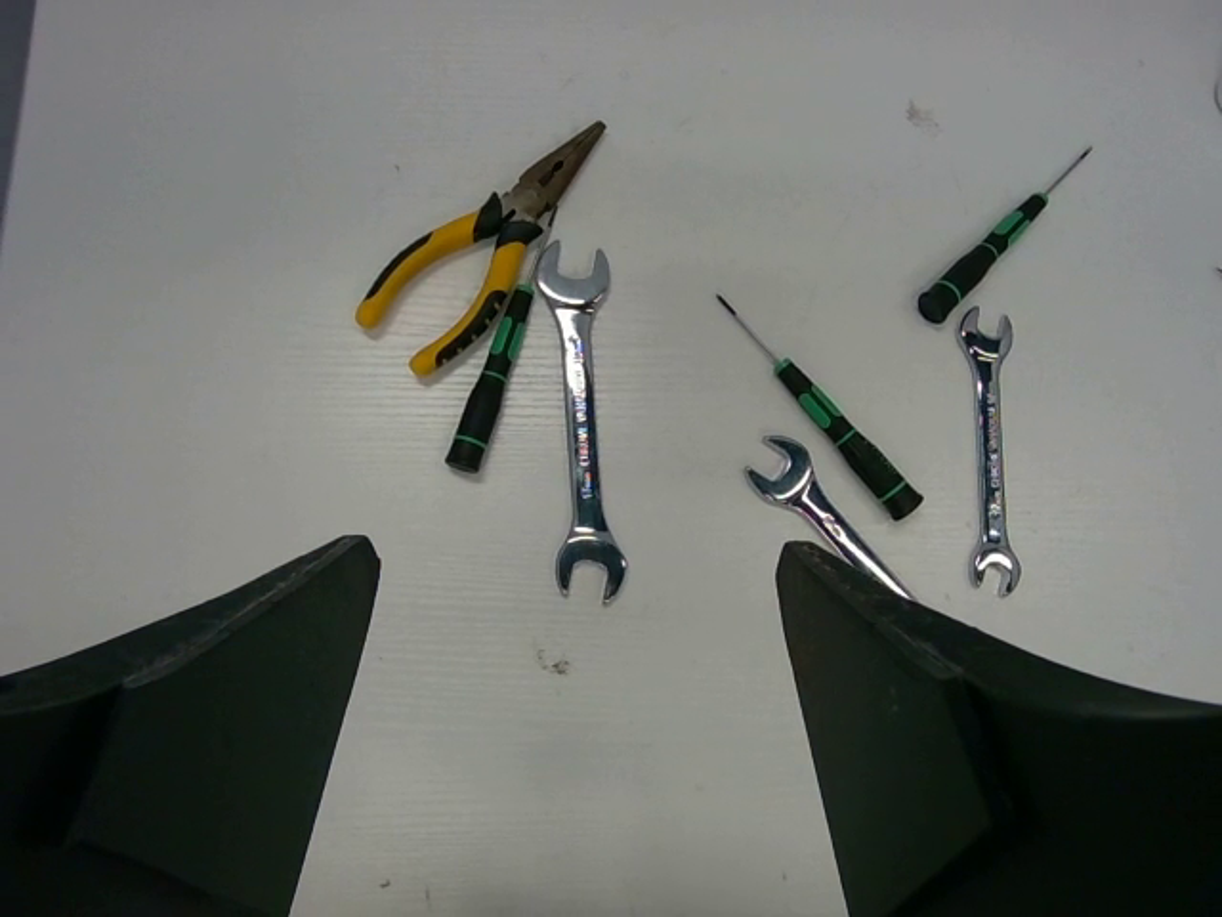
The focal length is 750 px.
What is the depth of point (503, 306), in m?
0.375
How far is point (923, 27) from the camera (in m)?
0.417
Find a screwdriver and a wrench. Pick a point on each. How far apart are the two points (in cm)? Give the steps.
Screwdriver: at (491, 373), depth ≈ 36.1 cm
Wrench: at (579, 421), depth ≈ 36.9 cm
Gap across the image ≈ 4.8 cm
Depth gap = 36.9 − 36.1 = 0.8 cm
Straight-line distance = √(gap across the image² + depth gap²) = √(4.8² + 0.8²) = 4.9 cm
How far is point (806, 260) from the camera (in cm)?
39.1
